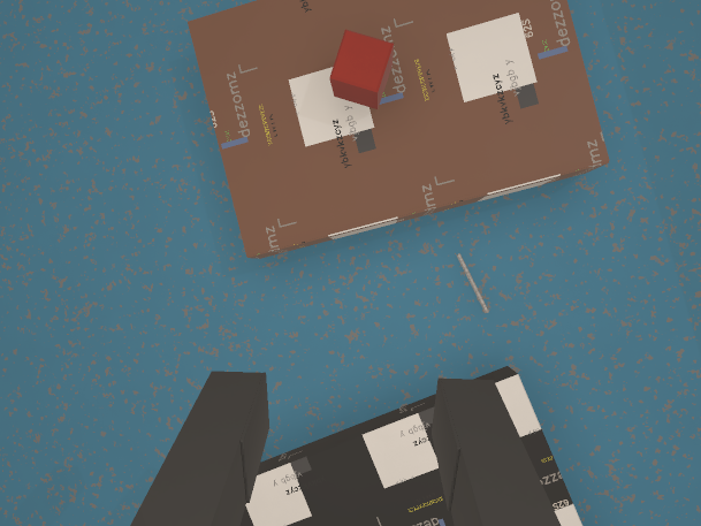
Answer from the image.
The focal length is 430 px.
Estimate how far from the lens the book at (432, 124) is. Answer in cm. About 28.4 cm
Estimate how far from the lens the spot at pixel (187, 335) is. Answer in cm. About 32.8 cm
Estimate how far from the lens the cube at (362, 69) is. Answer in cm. About 25.7 cm
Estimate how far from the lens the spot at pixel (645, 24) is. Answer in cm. About 30.9 cm
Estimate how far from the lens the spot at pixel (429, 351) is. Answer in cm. About 31.7 cm
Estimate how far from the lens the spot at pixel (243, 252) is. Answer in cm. About 32.6 cm
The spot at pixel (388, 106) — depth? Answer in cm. About 28.6 cm
